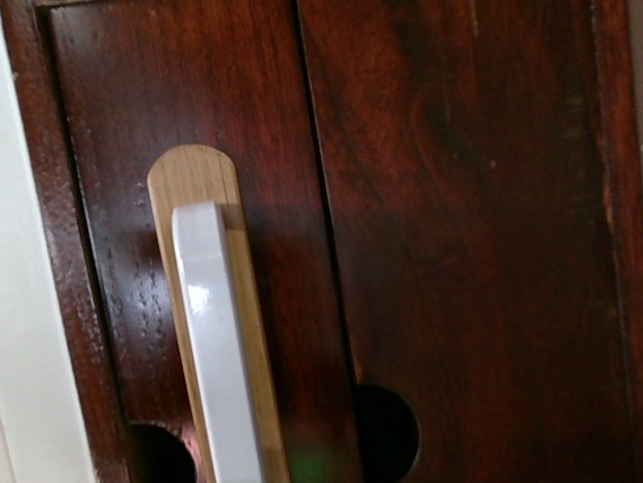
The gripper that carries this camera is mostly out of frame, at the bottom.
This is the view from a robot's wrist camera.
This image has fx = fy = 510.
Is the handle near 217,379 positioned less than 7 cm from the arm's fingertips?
yep
